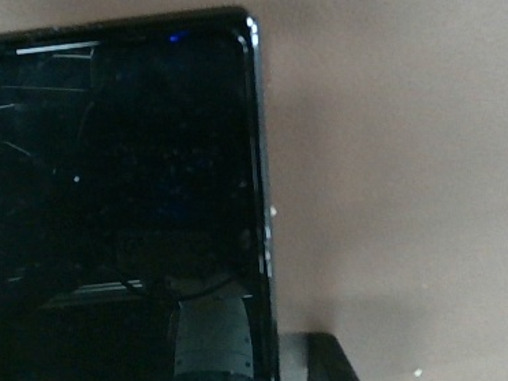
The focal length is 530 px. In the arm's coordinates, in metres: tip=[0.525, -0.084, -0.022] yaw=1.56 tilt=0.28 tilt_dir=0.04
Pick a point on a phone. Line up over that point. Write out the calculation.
Phone: at (93, 153)
Going straight down, the gripper lands at: (161, 347)
Offset right in the picture: about -0.010 m
Offset up in the picture: about 0.076 m
Picture right, in the arm's axes = (cos(yaw), sin(yaw)) = (cos(1.56), sin(1.56)) = (0.011, 1.000)
Picture up, in the arm's axes = (-sin(yaw), cos(yaw)) = (-1.000, 0.011)
Move = offset right * picture right + offset up * picture up = -0.010 * (0.011, 1.000) + 0.076 * (-1.000, 0.011) = (-0.076, -0.009) m
Goal = tip + move = (0.525, -0.084) + (-0.076, -0.009) = (0.449, -0.093) m
Distance to move = sqrt((-0.076)^2 + (-0.009)^2) = 0.077 m
Lined up to begin with (within 0.02 m)? 0.077 >= 0.02, so no
